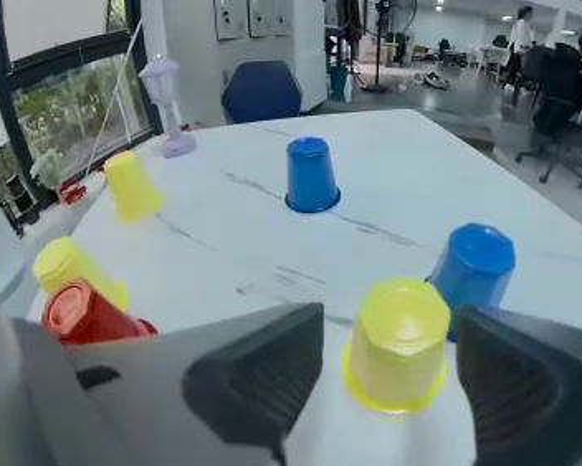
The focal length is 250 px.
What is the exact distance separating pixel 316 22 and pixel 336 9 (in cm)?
112.0

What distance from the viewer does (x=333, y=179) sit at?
305 mm

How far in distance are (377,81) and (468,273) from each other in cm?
329.5

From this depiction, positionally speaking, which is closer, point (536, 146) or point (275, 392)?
point (275, 392)

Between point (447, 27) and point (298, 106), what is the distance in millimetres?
4269

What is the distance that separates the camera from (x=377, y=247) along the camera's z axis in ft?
0.833

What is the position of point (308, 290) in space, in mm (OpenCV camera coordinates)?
(14, 52, 235)

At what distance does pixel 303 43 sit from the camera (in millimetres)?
1784

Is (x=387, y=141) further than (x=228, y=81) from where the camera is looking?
No

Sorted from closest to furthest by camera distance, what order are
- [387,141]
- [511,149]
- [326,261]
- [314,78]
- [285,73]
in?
[326,261] → [387,141] → [285,73] → [511,149] → [314,78]

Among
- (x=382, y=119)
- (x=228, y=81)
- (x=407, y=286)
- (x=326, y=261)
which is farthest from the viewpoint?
(x=228, y=81)

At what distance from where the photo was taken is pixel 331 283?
236 millimetres

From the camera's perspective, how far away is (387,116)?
54.7 centimetres

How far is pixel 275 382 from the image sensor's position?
0.091 meters

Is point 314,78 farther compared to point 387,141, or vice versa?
point 314,78

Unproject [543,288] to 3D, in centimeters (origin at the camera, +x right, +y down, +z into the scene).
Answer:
(23.2, 7.0, 16.2)

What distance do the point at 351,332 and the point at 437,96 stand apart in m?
3.267

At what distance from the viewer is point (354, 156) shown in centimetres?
41.0

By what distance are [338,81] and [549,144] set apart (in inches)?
93.01

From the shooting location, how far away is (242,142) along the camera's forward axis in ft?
1.690

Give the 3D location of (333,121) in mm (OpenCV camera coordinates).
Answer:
(89, -263, 552)

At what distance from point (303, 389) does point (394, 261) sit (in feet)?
0.548

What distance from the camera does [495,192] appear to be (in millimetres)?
274
